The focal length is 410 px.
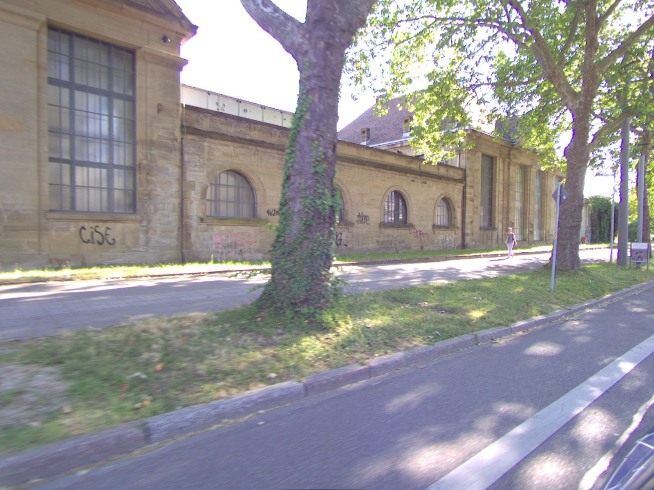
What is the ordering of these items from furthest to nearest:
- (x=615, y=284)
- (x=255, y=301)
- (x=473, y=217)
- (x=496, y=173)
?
(x=496, y=173) → (x=473, y=217) → (x=615, y=284) → (x=255, y=301)

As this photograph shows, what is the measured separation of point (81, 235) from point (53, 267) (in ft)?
3.69

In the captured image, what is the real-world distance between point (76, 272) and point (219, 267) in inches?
144

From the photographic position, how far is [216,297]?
7.95 m

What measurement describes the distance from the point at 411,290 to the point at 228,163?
9199 mm

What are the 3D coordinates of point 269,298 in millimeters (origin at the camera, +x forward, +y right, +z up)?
(5930, -827, -753)

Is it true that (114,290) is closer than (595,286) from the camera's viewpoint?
Yes

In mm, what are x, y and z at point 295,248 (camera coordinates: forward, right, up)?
(5851, -453, -42)

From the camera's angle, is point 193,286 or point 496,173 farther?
point 496,173

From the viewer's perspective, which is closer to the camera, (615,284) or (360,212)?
(615,284)

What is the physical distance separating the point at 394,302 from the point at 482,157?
2392 cm

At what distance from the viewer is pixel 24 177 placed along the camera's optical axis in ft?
36.4

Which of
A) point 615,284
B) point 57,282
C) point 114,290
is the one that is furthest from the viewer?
point 615,284

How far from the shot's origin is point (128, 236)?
13.0 metres

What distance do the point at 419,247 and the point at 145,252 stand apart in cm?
1582

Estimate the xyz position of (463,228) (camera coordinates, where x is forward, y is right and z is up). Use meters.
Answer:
(27.56, 9.25, 1.08)

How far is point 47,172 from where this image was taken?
37.6 feet

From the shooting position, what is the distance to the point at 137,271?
10.3 metres

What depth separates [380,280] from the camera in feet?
36.8

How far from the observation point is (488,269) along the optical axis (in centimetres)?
1566

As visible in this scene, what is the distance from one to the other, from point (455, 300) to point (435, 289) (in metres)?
0.95

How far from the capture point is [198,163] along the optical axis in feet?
48.0

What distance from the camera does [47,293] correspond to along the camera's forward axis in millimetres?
7422
